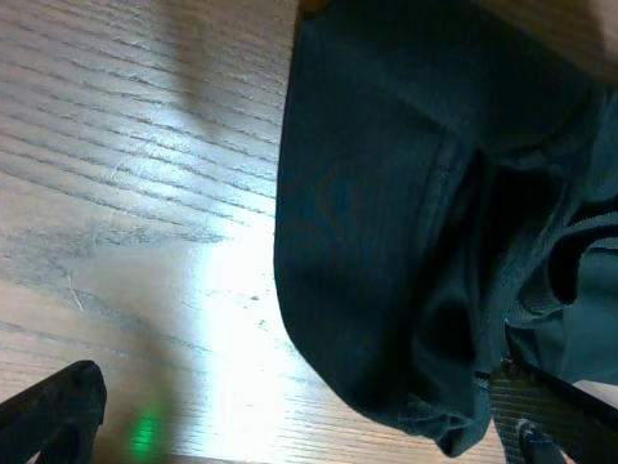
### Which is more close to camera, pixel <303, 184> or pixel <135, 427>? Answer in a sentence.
Depth-wise, of pixel <303, 184> and pixel <135, 427>, the nearer is pixel <303, 184>.

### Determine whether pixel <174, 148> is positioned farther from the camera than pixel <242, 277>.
no

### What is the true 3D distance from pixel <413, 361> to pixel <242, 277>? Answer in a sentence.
Going straight from pixel <413, 361> to pixel <242, 277> covers 88mm.

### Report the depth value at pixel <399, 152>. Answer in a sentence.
The distance between the lens and pixel <399, 152> is 155mm.

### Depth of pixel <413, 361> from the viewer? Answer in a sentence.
Pixel <413, 361> has a depth from the camera of 193mm.

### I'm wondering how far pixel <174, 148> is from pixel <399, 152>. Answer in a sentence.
The 3D distance between pixel <399, 152> and pixel <174, 148> comes to 84mm.

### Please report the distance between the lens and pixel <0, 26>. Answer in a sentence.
The range from the camera to pixel <0, 26> is 128mm.

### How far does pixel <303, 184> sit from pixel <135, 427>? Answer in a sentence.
The real-world distance between pixel <135, 427> and pixel <303, 184> is approximately 179mm.

